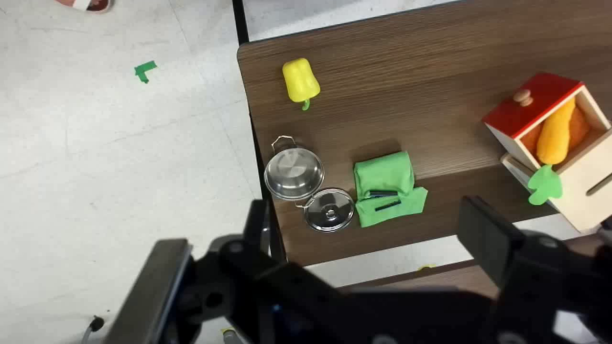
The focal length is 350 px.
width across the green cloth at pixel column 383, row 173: 10.7cm
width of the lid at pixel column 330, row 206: 9.7cm
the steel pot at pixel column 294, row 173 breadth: 10.0cm
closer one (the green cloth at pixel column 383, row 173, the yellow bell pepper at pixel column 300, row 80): the yellow bell pepper
